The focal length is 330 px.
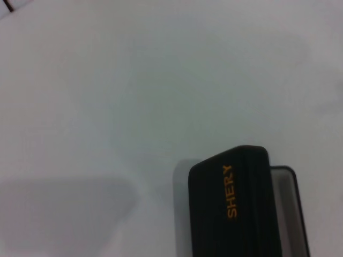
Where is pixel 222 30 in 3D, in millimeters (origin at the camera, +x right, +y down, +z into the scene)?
(50, -92, 303)

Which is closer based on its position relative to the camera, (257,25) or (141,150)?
(141,150)

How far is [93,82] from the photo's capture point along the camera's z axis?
278 millimetres

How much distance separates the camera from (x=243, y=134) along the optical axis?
26.4 cm

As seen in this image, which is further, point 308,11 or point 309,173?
point 308,11

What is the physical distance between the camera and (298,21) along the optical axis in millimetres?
305

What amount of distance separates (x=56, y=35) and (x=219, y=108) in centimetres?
15.8

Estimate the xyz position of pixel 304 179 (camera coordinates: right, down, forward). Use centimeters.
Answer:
(10.4, 3.9, 25.2)

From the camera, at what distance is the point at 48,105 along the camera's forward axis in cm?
26.9

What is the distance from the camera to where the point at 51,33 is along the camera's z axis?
0.296 metres

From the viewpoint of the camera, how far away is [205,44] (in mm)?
297

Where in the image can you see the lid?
[235, 209]

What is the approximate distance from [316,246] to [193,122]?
0.129 metres

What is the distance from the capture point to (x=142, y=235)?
235 mm

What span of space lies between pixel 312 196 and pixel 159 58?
0.556ft

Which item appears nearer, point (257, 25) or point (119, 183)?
point (119, 183)

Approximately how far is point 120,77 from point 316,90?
168 millimetres

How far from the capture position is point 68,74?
0.280 meters
